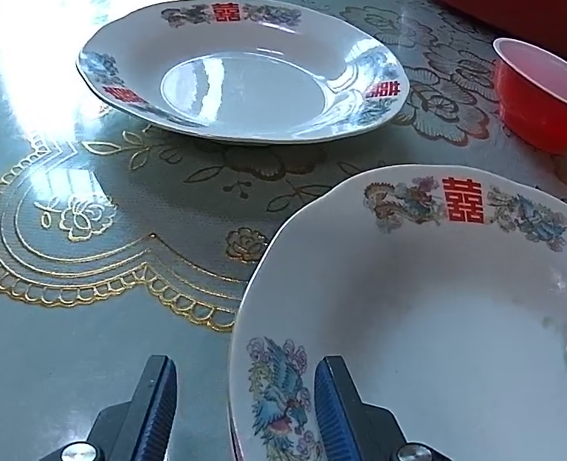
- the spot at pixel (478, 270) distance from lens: 18.3 centimetres
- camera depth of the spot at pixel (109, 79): 22.7 centimetres
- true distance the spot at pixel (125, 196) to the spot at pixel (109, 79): 6.9 centimetres
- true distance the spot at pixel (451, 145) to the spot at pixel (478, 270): 13.8 centimetres
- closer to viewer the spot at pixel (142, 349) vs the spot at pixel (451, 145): the spot at pixel (142, 349)
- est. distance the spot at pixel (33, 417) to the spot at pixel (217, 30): 28.5 centimetres
